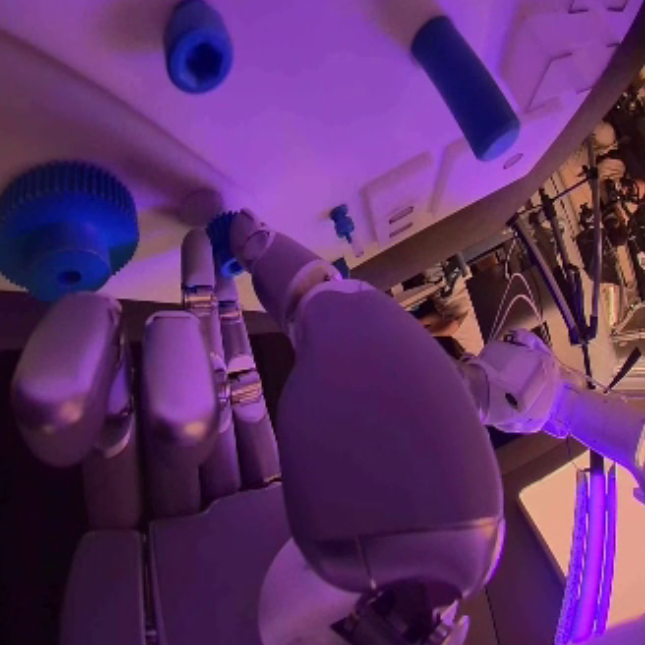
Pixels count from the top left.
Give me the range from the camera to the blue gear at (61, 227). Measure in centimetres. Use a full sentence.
The blue gear at (61, 227) sits 5.8cm from the camera.

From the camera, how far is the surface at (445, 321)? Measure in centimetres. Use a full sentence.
In camera coordinates, the surface at (445, 321) has a depth of 194.4cm.

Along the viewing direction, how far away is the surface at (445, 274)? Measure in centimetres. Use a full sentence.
The camera is separated from the surface at (445, 274) by 154.2cm.

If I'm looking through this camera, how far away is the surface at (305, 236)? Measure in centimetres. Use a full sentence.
Seen from the camera, the surface at (305, 236) lies at a depth of 19.8cm.

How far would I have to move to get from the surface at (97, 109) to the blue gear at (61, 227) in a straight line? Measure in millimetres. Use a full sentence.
The distance from the surface at (97, 109) to the blue gear at (61, 227) is 34mm.

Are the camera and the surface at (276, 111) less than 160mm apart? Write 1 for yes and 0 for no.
1

